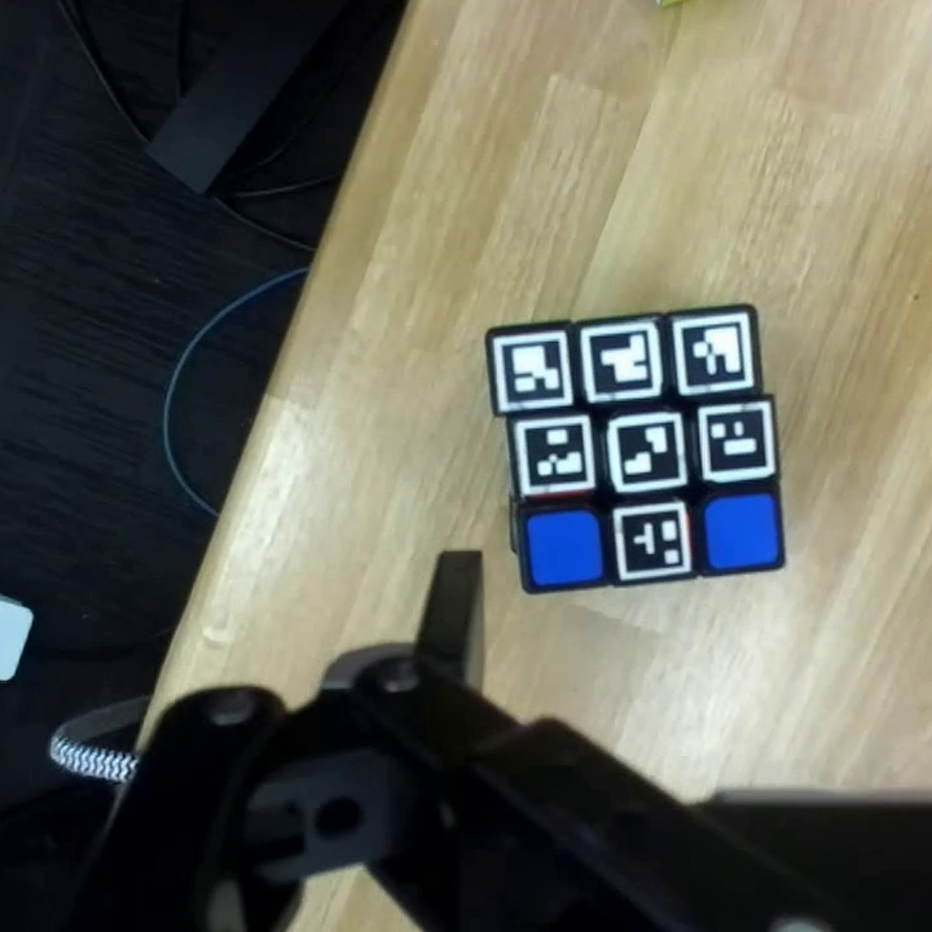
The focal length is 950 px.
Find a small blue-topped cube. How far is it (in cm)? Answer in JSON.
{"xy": [559, 532], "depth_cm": 19.5}
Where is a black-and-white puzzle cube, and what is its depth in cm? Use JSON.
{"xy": [553, 442], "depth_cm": 19.4}
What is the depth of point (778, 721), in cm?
25.4
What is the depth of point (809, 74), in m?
0.238
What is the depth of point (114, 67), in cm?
95.8
